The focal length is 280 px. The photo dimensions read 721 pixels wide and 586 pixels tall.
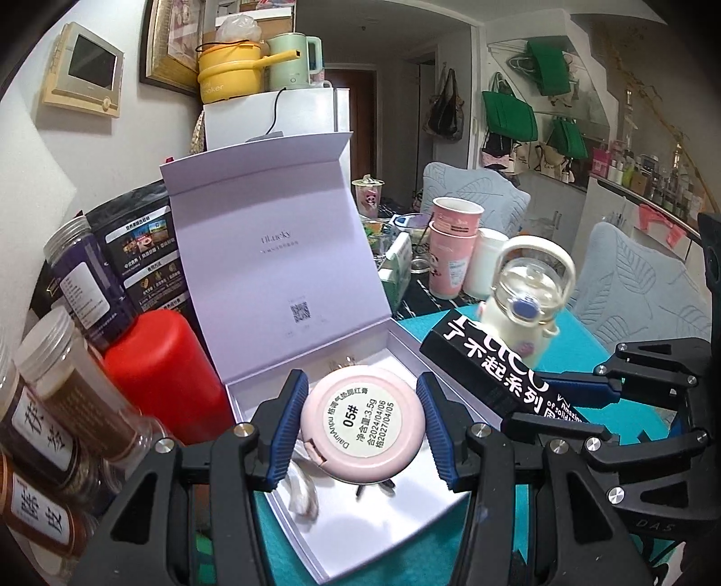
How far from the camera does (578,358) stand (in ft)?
1.125

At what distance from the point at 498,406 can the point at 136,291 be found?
0.332 meters

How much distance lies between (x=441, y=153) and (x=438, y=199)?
208.6 centimetres

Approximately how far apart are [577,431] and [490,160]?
1.982 meters

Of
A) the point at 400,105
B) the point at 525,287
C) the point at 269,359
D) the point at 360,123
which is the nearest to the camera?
the point at 525,287

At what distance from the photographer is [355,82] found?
109.48 inches

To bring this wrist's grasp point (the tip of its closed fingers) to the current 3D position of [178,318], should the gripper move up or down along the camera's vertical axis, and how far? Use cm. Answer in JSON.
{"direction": "up", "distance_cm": 2.2}

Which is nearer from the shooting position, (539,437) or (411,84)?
(539,437)

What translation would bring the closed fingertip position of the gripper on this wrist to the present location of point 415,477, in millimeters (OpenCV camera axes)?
(57, 138, 104)

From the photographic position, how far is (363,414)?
96 millimetres

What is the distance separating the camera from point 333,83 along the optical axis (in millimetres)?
2729

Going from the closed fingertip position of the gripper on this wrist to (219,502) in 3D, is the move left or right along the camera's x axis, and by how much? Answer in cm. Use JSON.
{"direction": "left", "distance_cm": 3.4}

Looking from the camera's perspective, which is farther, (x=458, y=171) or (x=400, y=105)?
(x=400, y=105)

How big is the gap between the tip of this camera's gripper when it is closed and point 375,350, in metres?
0.241

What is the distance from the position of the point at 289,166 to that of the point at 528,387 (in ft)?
1.091

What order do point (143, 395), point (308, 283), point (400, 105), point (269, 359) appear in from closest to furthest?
point (143, 395)
point (269, 359)
point (308, 283)
point (400, 105)

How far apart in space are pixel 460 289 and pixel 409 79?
10.401ft

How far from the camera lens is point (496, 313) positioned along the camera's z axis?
28.0cm

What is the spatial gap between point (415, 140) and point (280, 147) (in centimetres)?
307.6

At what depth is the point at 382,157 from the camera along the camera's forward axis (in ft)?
11.120

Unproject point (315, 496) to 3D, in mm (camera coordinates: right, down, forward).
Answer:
(-41, 179, 211)

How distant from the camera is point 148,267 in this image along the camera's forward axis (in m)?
0.238

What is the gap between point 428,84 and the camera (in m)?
2.158

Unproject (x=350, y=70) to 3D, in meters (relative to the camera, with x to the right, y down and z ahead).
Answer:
(-0.115, -3.049, 2.645)

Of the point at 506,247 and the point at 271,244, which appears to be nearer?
the point at 506,247

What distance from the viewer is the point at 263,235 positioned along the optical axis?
0.949 feet

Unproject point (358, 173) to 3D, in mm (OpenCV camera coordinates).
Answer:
(-3, -1898, 3671)
